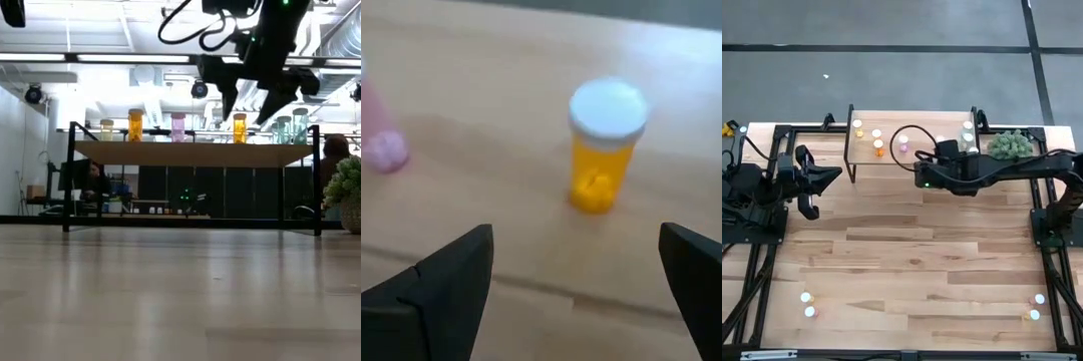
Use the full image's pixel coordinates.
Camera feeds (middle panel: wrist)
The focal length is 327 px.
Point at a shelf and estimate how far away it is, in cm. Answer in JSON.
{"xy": [475, 201], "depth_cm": 16.1}
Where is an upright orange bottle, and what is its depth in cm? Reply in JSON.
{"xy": [604, 143], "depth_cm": 10.3}
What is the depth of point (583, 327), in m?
0.134
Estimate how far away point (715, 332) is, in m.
0.077
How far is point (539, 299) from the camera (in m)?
0.140
